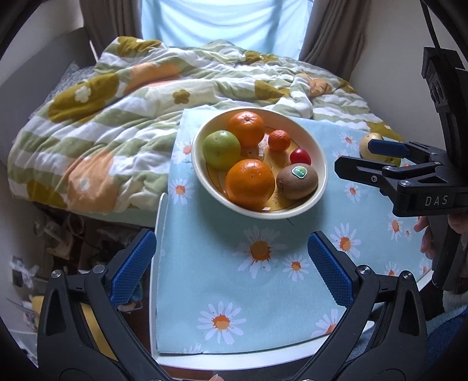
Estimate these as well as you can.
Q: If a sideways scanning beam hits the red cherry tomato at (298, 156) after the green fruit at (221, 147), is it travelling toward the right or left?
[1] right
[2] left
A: 1
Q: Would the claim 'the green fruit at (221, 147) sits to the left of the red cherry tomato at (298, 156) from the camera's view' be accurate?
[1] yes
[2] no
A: 1
